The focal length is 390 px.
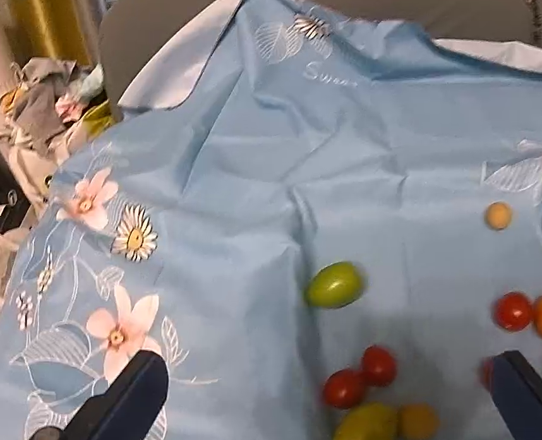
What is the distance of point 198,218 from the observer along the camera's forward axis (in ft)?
1.22

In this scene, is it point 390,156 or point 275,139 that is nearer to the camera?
point 390,156

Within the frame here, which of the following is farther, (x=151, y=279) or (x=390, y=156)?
(x=390, y=156)

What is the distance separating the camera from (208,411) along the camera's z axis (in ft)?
0.84

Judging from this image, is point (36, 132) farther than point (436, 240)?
Yes

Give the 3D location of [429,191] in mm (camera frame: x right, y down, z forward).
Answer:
(155, -29, 357)

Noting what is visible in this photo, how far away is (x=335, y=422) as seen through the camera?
0.23 meters

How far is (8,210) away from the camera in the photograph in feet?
3.70

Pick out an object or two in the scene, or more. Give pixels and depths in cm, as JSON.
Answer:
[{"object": "blue flowered cloth", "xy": [395, 134], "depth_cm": 44.8}, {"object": "red tomatoes", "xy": [344, 389], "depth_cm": 23.7}, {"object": "green fruit", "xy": [364, 430], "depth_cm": 20.5}]

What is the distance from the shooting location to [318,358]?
0.891ft

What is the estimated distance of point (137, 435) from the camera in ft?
0.28

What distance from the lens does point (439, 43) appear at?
0.53 meters

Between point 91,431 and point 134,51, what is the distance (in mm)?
657

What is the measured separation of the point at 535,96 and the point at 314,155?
1.303 feet

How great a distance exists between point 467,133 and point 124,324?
0.45m

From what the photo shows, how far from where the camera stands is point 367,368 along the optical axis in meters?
0.25

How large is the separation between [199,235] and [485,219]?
0.902ft

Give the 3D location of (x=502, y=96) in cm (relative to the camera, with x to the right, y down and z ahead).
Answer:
(34.9, -19.9, 50.0)
